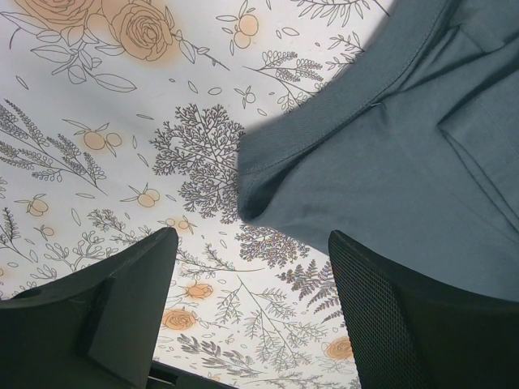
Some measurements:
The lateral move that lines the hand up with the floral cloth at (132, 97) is 0.06 m left.
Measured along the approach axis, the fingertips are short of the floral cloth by 0.07 m.
